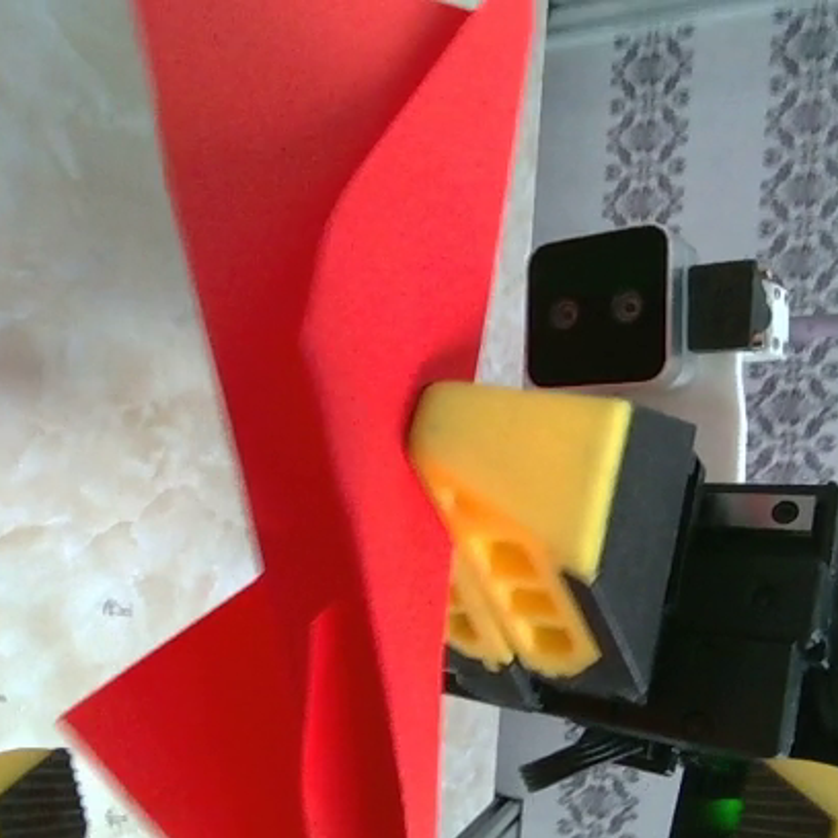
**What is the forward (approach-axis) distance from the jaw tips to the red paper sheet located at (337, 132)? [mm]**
67 mm

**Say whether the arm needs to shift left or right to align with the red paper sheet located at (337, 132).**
Left

